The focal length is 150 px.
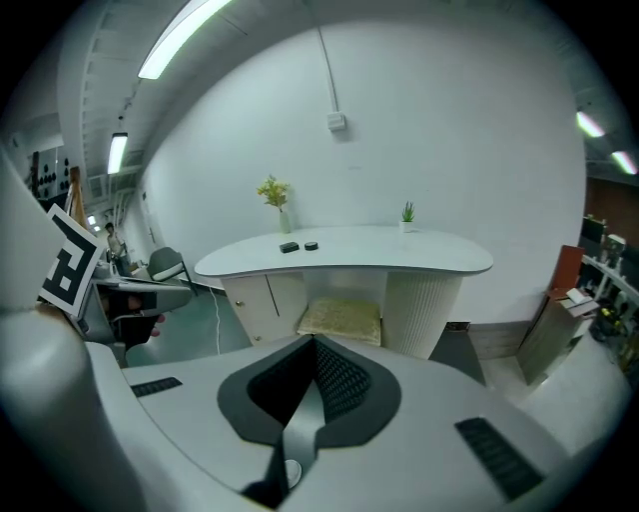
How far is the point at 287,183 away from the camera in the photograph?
0.894 m

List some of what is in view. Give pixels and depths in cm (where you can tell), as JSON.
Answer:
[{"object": "tiny green plant", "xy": [407, 213], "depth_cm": 60.5}, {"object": "plain white wall", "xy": [459, 139]}, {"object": "stool", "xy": [342, 318], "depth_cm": 64.3}, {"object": "ribbed white leg", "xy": [421, 307], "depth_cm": 44.1}, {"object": "white table", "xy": [398, 257], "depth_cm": 42.3}, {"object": "little cupboard", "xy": [263, 301], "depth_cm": 59.4}]

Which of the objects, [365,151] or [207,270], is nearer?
[207,270]

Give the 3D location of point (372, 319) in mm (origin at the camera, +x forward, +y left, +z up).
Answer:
(624, -254, -261)

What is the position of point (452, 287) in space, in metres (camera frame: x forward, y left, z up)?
(0.378, -0.434, -0.084)

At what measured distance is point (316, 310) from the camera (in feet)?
2.338

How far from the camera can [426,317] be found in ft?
1.465

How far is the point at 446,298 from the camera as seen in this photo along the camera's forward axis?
398 millimetres

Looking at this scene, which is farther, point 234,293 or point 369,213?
point 369,213

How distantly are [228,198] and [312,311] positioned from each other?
1109 millimetres

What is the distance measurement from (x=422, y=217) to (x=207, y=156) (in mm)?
1698

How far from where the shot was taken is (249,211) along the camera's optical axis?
42.43 inches

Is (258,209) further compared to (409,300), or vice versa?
(258,209)

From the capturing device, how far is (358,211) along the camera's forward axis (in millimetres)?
830

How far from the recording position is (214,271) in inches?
20.06

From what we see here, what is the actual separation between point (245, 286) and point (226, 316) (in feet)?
3.873

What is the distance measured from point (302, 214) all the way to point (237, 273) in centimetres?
61.6

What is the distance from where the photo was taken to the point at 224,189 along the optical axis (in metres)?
1.072
